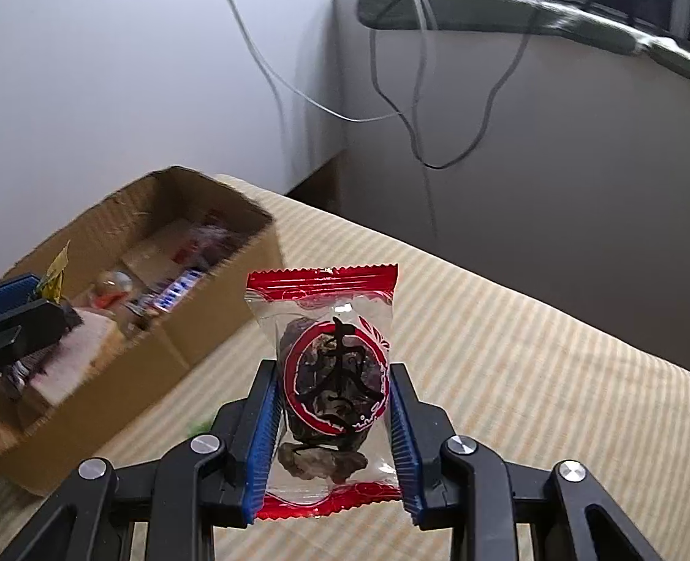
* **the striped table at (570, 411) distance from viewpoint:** 20 cm
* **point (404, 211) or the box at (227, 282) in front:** The box at (227, 282)
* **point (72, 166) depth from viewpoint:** 29 cm
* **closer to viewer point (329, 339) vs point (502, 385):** Point (329, 339)
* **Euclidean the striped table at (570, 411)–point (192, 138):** 47 cm
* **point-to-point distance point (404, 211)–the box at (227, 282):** 53 cm
